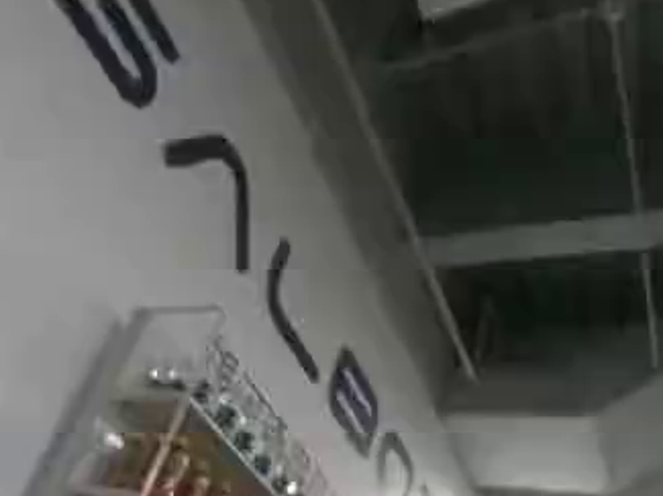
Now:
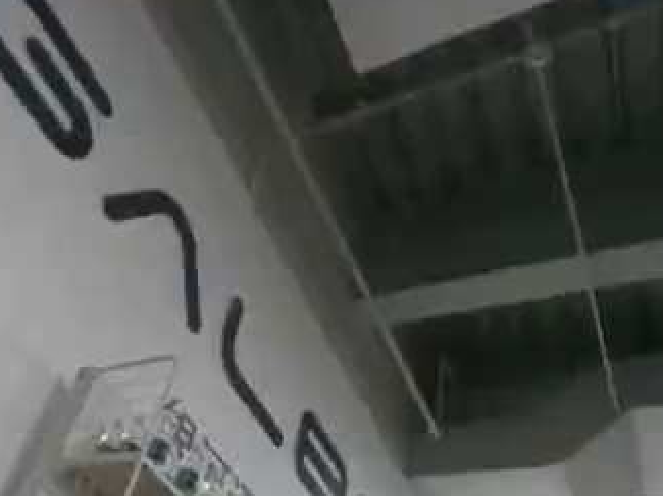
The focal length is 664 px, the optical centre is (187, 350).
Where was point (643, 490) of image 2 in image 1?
out of view
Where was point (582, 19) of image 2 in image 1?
out of view
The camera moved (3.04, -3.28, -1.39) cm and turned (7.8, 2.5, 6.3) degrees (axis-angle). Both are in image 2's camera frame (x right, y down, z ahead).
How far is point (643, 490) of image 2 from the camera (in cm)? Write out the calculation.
Match in image 1: out of view, so can't triangulate
Estimated depth ≈ 270.2 cm
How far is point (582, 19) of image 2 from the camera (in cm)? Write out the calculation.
Match in image 1: out of view, so can't triangulate
Estimated depth ≈ 180.3 cm
